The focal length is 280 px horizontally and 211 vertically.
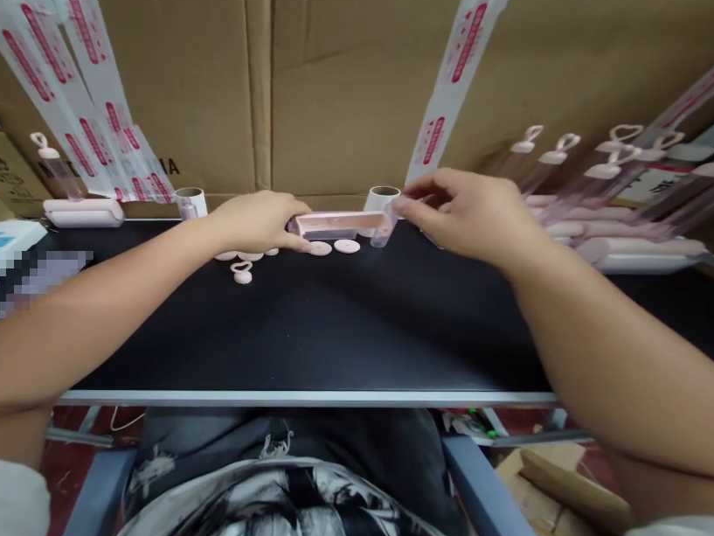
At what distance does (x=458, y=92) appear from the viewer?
1.391 ft

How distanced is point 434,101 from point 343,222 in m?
0.252

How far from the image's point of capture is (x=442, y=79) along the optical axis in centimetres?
40.3

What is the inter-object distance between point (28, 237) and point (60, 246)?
2.60 inches

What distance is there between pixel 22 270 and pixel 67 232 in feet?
0.376

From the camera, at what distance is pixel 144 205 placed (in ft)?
1.333

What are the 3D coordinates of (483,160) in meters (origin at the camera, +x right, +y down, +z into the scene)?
(0.183, -0.225, 0.527)

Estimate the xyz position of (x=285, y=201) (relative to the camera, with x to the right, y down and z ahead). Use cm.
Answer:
(-7.1, -9.0, 27.5)

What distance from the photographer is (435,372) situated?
320mm

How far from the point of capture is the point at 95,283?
0.155 meters

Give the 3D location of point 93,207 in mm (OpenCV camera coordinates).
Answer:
(-423, -134, 343)

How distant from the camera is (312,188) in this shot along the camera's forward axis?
49.2cm

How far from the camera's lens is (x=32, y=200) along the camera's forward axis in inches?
12.81

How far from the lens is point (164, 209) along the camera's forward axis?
1.387ft

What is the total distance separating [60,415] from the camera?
26.25 inches

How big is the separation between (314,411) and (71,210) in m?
0.605
